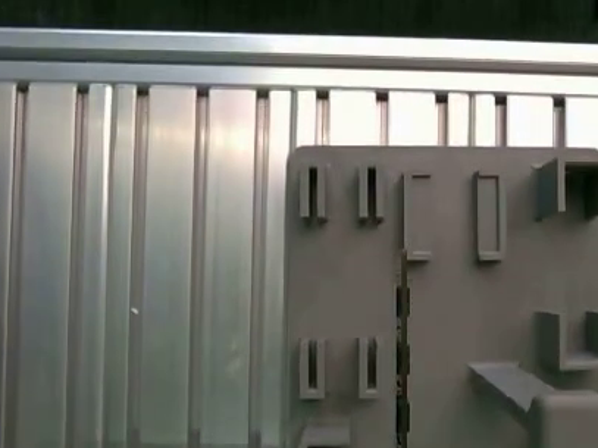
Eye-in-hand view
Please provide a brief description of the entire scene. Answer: A grey fixture with raised slots and brackets rests on a silver metal surface with long parallel grooves. A thin, upright, board-like item is seen edge-on in the fixture. The area beyond the metal surface, at the top of the photo, is dark.
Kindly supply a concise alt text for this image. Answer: Grey slotted fixture on grooved metal surface
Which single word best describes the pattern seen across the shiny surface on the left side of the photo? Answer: Striped
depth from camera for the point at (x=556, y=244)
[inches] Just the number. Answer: 14.3
